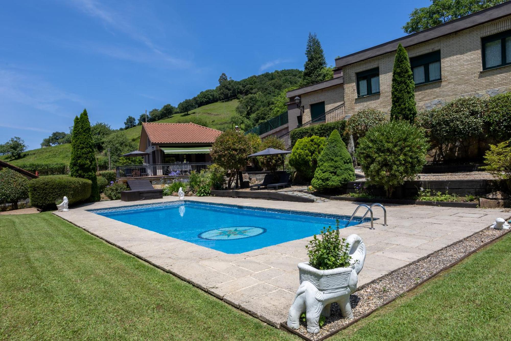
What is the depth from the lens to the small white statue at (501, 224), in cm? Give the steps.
Opposite edges: (489, 227), (510, 227)
Actual size parallel to the image plane ~ 40.4 cm
Size in pixels = 510 - 489 = 21 px
Focal length ~ 300 px
Depth = focal length * actual size / size in pixels = 300 * 40.4 / 21 = 577.1 cm
